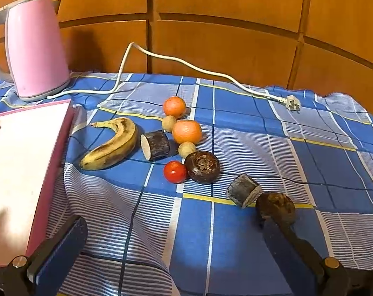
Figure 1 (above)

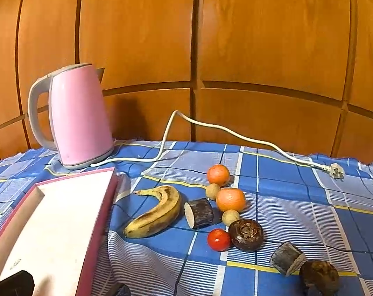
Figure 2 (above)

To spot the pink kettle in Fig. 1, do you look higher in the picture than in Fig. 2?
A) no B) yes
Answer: B) yes
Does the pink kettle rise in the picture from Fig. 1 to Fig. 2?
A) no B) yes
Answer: A) no
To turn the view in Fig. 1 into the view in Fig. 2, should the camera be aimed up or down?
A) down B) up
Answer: B) up
